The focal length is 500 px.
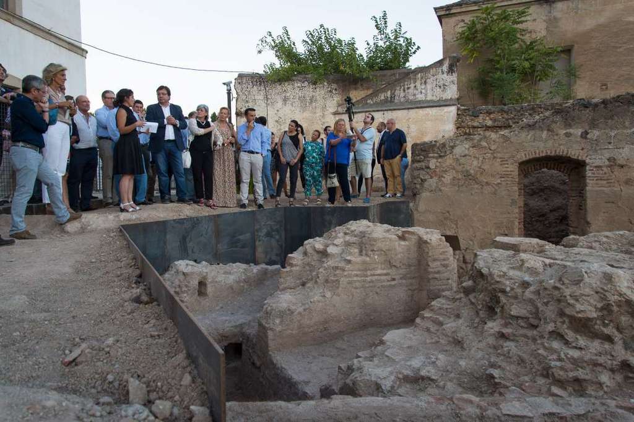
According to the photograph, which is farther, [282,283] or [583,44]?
[583,44]

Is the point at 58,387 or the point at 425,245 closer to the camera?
the point at 58,387

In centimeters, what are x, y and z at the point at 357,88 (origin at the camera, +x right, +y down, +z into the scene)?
(132, -398, 1636)

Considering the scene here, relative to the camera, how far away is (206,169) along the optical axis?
8.63m

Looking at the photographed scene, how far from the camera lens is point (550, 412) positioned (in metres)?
2.71

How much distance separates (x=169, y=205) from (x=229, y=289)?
1.90 m

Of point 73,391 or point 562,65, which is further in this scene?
point 562,65

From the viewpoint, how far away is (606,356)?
3326 millimetres

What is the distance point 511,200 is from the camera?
34.8ft

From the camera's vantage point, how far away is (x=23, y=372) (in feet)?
10.1

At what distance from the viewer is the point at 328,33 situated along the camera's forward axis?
16875 mm

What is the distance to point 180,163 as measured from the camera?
839 cm

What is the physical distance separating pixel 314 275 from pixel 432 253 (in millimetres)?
1350

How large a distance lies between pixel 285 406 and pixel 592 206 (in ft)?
30.8

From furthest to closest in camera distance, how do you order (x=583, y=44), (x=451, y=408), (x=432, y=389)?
1. (x=583, y=44)
2. (x=432, y=389)
3. (x=451, y=408)

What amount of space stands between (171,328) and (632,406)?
3.01 meters

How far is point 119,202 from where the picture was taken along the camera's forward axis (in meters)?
8.09

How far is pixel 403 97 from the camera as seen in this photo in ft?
46.4

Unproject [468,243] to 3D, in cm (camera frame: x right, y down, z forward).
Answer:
(328, 70, 1090)

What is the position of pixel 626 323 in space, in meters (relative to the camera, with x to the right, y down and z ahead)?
(2.11, 0.77, 3.43)

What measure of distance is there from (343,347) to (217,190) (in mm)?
4637

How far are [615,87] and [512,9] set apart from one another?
13.8 feet

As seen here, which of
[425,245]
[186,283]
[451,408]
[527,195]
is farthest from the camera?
[527,195]
